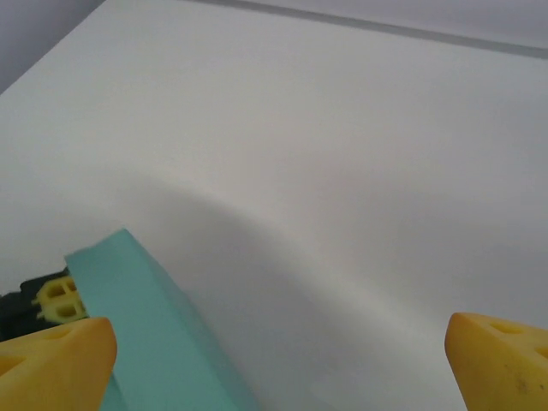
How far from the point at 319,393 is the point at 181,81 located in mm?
385

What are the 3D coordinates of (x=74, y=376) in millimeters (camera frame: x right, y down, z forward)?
(-47, 40, 77)

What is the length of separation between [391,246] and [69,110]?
0.440 meters

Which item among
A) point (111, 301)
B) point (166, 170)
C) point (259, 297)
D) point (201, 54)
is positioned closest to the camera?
point (111, 301)

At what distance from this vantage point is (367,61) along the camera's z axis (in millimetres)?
392

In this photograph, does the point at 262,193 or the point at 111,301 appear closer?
the point at 111,301

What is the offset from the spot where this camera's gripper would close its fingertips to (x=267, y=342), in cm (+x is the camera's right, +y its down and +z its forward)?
(-0.7, 7.0, 16.4)

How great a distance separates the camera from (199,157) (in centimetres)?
36.3

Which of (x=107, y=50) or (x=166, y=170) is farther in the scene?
(x=107, y=50)

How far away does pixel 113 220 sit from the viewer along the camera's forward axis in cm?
34.1

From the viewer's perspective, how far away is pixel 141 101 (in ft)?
1.400

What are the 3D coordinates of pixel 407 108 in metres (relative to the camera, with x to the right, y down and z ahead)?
(0.137, -0.100, 0.346)

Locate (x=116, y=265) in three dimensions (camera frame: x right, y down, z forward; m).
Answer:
(-0.087, 0.033, 0.182)

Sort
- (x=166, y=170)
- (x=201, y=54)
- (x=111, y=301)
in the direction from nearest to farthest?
(x=111, y=301) < (x=166, y=170) < (x=201, y=54)

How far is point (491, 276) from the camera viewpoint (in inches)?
9.96

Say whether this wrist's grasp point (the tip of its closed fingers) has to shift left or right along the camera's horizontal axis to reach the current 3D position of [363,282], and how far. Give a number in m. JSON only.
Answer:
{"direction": "right", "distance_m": 0.069}

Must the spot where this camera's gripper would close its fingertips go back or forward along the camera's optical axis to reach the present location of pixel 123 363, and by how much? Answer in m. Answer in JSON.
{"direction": "forward", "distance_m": 0.060}

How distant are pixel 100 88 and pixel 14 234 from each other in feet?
0.720

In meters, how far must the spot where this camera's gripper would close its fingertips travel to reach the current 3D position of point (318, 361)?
0.174

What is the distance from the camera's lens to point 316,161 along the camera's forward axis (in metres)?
0.333

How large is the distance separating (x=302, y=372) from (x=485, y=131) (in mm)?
273

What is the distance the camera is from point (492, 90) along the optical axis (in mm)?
338

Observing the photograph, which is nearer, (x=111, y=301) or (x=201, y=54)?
(x=111, y=301)

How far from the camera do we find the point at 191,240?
0.314 metres

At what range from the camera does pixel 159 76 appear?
1.462 ft

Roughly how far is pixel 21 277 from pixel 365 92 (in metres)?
0.402

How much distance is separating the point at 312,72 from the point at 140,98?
8.72 inches
